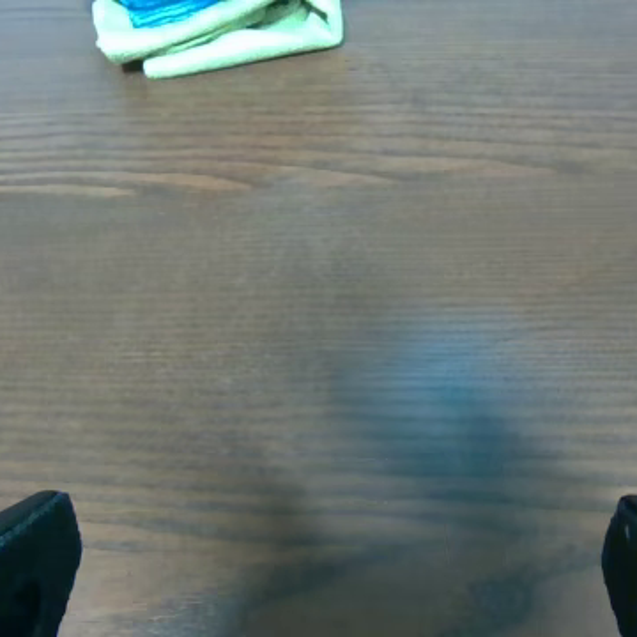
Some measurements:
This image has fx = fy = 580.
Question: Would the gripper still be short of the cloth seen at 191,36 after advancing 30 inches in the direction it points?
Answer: No

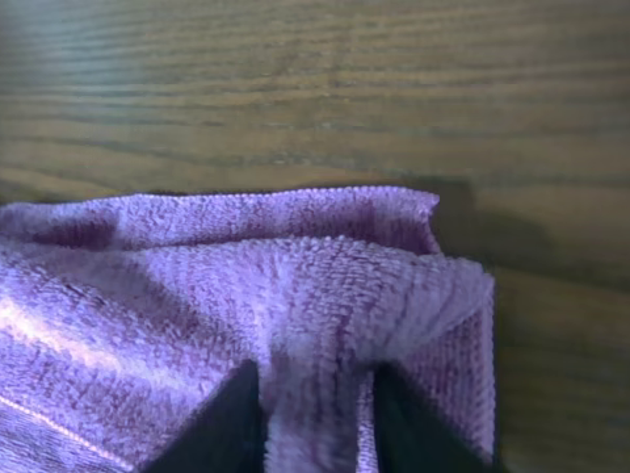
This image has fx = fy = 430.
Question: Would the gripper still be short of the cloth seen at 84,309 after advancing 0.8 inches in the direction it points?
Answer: Yes

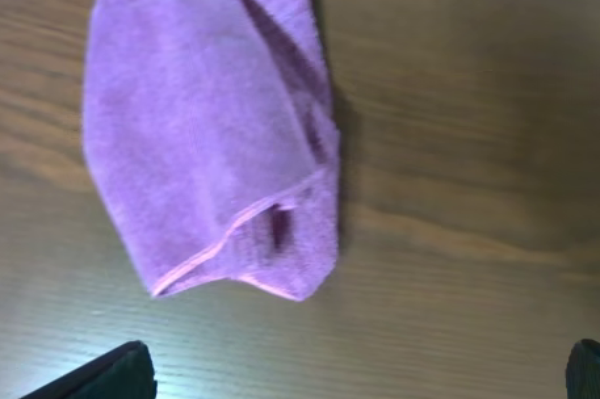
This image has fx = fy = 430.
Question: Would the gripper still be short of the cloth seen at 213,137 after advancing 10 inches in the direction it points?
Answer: No

